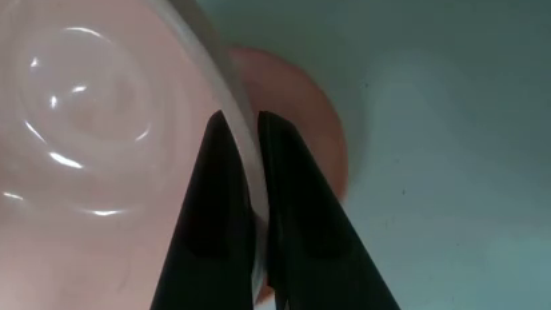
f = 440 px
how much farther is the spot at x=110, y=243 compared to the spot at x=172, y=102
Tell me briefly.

The spot at x=110, y=243 is 2.3 centimetres farther back.

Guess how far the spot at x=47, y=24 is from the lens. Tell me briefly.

The spot at x=47, y=24 sits about 13.2 centimetres away.

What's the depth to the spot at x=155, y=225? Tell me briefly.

Roughly 15.3 centimetres from the viewpoint.

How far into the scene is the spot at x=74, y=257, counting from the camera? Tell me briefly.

I'd estimate 16.0 centimetres.

